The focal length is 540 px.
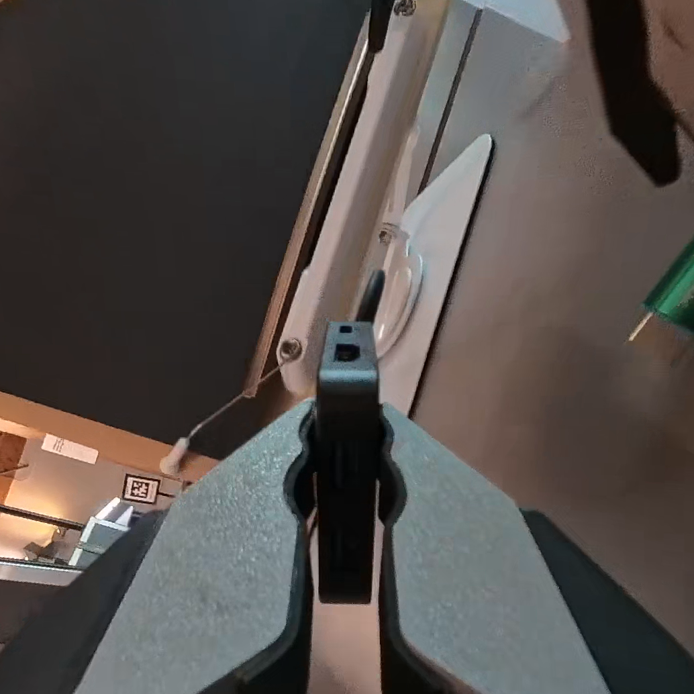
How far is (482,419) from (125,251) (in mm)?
220

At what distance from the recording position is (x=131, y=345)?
301 millimetres

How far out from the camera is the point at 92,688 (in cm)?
5.9

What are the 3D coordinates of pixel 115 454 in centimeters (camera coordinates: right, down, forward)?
(-12.7, 6.1, 29.0)

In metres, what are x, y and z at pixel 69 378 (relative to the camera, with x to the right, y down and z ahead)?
(-0.155, 0.020, 0.304)

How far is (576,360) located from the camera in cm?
21.2

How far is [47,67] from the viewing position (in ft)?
1.339

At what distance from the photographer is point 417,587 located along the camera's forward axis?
74 mm

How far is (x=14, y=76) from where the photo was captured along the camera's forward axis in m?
0.427

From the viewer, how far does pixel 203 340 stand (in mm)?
292

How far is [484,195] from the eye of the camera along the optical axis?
372 millimetres

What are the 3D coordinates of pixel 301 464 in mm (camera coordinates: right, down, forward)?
(-9, 24, 104)

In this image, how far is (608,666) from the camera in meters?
0.062
